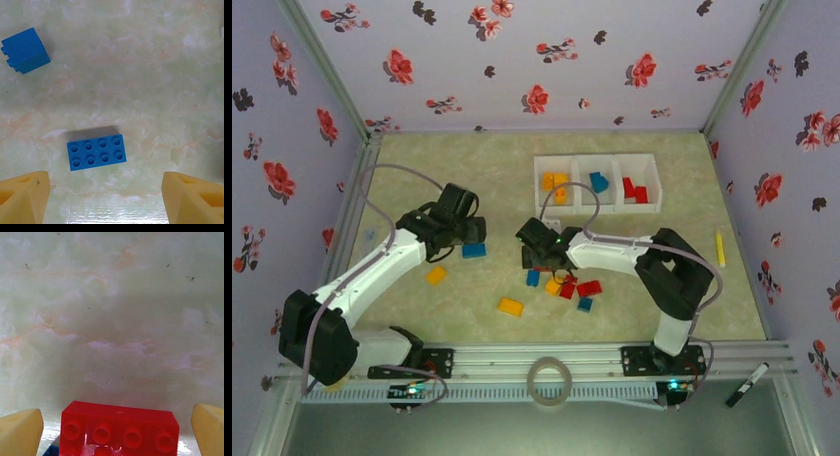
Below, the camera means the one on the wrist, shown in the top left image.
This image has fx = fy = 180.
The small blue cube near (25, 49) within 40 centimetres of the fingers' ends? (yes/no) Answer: yes
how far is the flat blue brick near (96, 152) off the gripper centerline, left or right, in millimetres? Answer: left by 10 millimetres
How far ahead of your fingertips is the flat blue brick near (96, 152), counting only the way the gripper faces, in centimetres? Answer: approx. 8.9 centimetres
